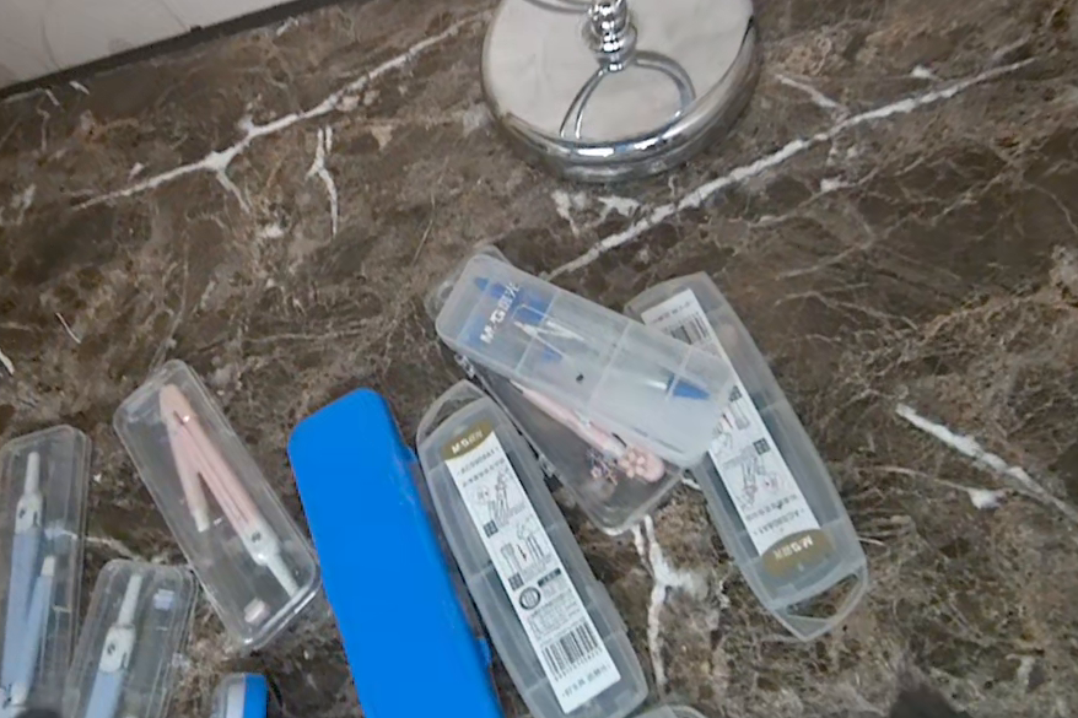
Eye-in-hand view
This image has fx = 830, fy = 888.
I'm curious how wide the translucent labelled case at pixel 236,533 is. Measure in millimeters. 50
